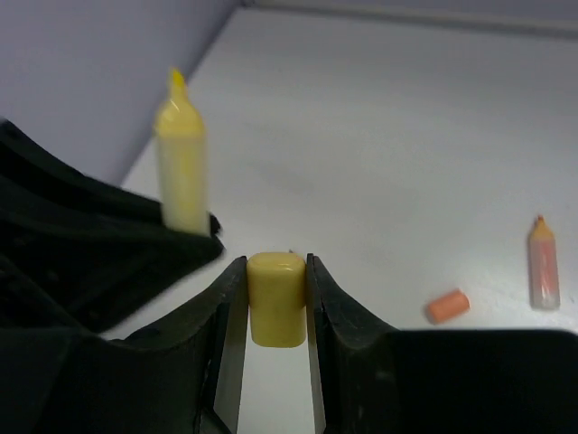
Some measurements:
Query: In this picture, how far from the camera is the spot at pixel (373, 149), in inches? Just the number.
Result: 19.9
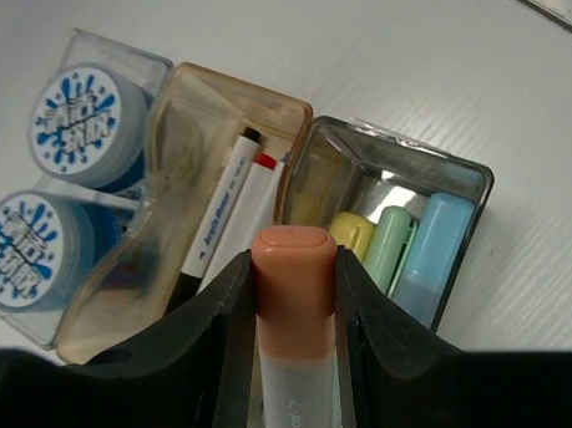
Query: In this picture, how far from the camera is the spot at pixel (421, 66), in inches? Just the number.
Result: 10.5
